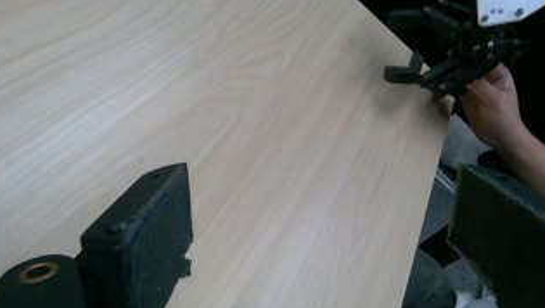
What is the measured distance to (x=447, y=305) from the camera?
45.9cm

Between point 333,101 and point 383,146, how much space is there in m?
0.079

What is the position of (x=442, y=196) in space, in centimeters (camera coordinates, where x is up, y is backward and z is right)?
(-18.8, -161.9, 75.0)

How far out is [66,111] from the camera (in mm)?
274

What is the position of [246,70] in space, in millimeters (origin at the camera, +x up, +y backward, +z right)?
(85, -383, -26)

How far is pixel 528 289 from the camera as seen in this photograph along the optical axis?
0.234 ft

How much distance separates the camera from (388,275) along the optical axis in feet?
1.139

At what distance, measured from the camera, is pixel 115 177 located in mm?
269

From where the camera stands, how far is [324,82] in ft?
1.433

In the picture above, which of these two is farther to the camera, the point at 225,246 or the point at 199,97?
the point at 199,97

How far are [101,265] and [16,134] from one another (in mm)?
233

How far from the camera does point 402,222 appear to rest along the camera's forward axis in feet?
1.285

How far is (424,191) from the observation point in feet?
1.431

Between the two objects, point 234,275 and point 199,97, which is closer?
point 234,275

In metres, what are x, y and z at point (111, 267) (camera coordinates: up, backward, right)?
(-0.020, -0.066, -0.028)

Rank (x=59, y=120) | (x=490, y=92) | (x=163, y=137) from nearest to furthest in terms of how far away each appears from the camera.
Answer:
(x=59, y=120)
(x=163, y=137)
(x=490, y=92)

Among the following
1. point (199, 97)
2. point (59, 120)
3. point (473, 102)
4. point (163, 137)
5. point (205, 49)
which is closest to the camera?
point (59, 120)

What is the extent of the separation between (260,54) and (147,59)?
123 mm

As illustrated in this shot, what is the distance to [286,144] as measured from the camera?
361mm

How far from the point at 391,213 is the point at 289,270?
0.147 meters

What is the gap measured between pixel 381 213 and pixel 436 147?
16.8cm

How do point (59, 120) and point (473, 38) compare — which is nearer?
point (59, 120)
